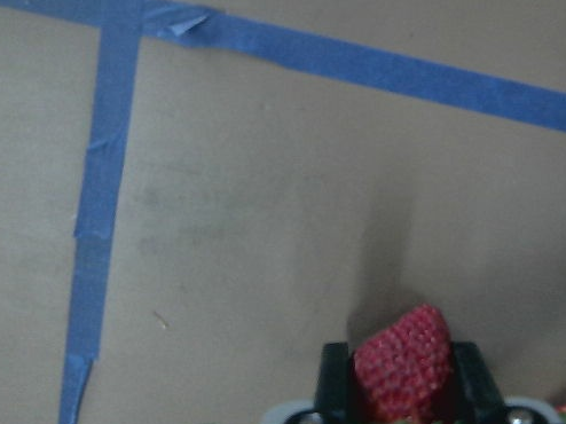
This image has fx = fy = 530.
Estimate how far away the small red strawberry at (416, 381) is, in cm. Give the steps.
Actual span ≈ 2.5 cm
Edges: (356, 383), (450, 380)
Apparent span = √((450 − 356)² + (383 − 380)²) = 94 px
Distance from the camera = focal length × actual span / apparent span = 530 × 2.5 / 94 = 14.1 cm
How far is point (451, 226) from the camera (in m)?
0.154
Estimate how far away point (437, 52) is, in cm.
14.1
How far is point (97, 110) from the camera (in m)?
0.144
